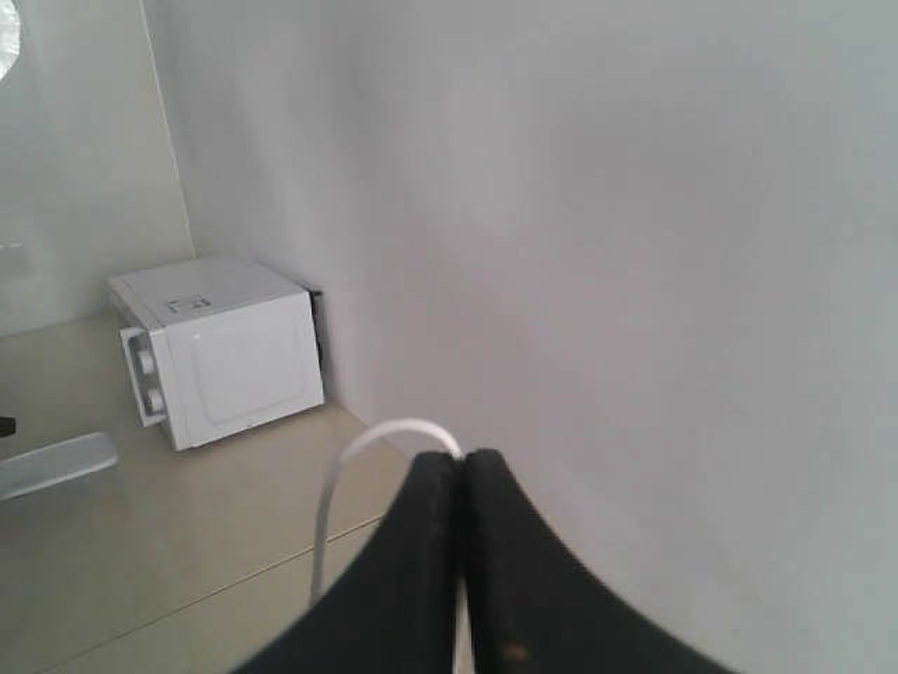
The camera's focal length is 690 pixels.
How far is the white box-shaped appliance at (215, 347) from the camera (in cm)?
126.8
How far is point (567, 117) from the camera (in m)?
0.64
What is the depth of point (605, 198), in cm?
63.0
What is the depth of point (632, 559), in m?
0.75
